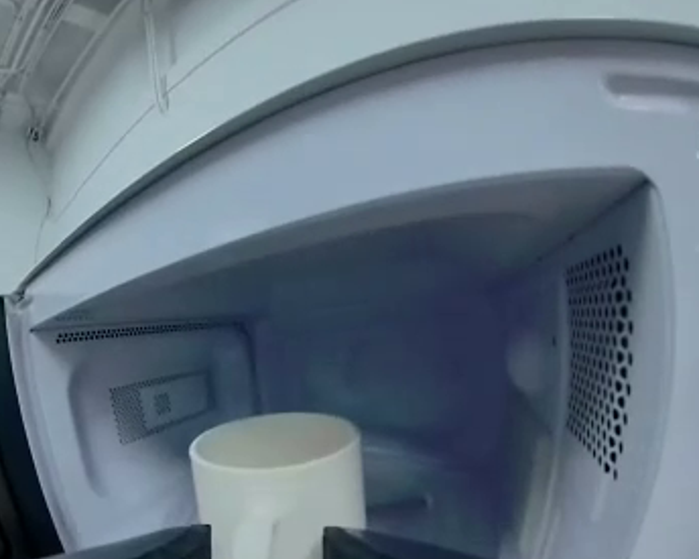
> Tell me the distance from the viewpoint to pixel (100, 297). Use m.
0.105m
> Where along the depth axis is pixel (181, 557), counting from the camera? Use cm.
5.3cm
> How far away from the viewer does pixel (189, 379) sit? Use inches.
10.9in
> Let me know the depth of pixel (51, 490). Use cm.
11.0cm
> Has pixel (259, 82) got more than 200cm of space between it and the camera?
nope
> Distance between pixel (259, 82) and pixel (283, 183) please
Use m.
1.113m
